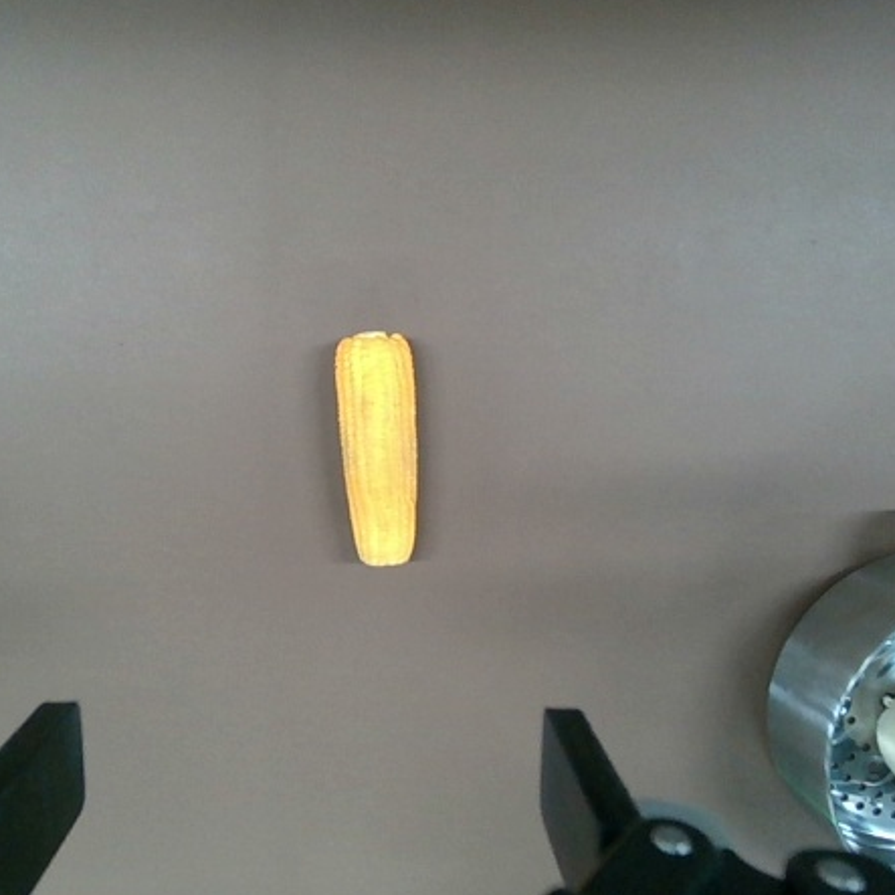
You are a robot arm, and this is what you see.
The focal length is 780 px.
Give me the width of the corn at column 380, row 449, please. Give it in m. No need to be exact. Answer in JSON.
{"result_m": 0.05}

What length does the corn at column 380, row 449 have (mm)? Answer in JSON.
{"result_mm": 156}

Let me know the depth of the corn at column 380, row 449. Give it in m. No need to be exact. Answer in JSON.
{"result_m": 0.51}

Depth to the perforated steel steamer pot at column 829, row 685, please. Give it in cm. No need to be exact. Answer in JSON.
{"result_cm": 51}

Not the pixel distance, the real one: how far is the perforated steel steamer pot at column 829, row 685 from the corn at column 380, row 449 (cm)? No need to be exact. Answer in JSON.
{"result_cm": 33}

